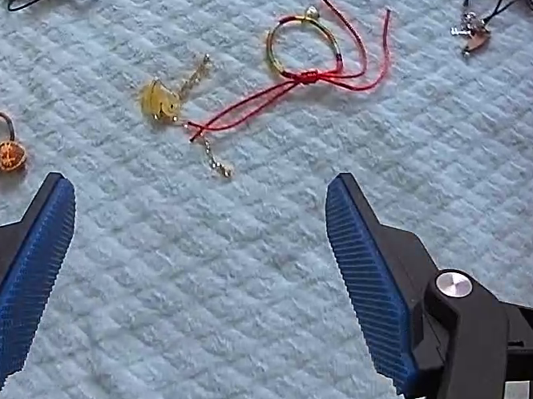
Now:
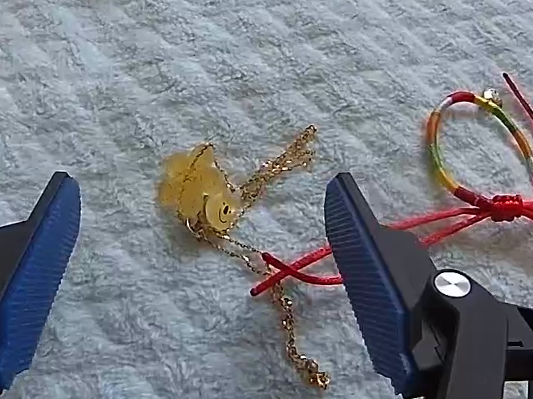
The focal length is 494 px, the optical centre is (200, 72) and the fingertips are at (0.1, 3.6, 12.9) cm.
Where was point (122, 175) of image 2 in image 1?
[124, 103]
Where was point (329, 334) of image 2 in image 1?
[229, 152]
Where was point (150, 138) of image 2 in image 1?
[131, 82]
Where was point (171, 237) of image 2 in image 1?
[151, 125]
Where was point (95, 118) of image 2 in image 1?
[104, 79]
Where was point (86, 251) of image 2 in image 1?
[117, 141]
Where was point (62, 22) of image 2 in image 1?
[72, 33]
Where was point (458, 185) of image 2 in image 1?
[283, 70]
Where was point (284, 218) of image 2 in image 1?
[201, 103]
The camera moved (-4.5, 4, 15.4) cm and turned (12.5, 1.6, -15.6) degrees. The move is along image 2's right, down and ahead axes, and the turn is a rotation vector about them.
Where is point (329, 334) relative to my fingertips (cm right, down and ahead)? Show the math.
Match in image 1: (229, 152)
Lens distortion: too large to triangulate
Depth ~ 11.0 cm
Right of the camera ~ 3.3 cm
Down from the camera ~ 6.7 cm
From the fingertips = (right, down, depth) - fingertips = (3.3, 6.7, 11.0) - (0.1, 3.6, 12.9) = (3.2, 3.1, -1.9) cm
Is that point where the fingertips would close? no
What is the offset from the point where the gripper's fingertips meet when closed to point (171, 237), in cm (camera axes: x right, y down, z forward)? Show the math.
Match in image 1: (151, 125)
Lens distortion: small
Corrected for the turn = (151, 125) rotated by (-12.5, -1.6, 15.6) degrees = (106, 219)
Parallax in x = 106 - 171 = -65 px
Pixels from centre = 106 - 200 = -94 px
Depth = (focal length * move right - pixels from centre * move ahead) / parallax = (494 * (-4.5) - (-94) * 15.4) / (-65) = (-2223 - (-1447.6)) / (-65) = -775.4 / (-65) = 11.9 cm
Right of the camera ~ -0.7 cm
Down from the camera ~ 4.1 cm
From the fingertips = (right, down, depth) - fingertips = (-0.7, 4.1, 11.9) - (0.1, 3.6, 12.9) = (-0.8, 0.5, -1.0) cm
Is that point where the fingertips would close? yes
